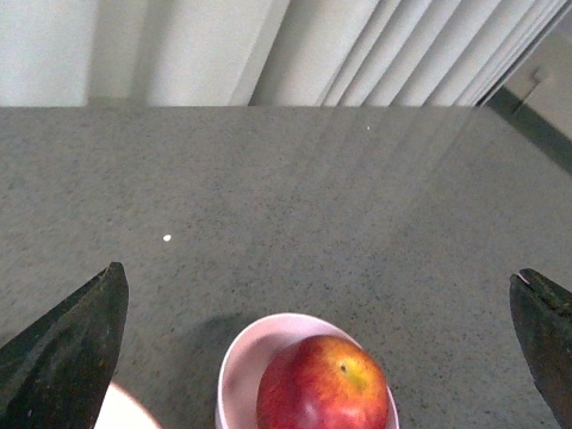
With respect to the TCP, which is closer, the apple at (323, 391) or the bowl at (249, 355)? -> the apple
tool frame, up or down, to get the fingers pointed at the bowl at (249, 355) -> down
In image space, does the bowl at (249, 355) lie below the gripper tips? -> yes
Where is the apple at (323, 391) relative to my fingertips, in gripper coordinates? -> right: 2.0 cm, down: 15.8 cm, forward: 9.0 cm
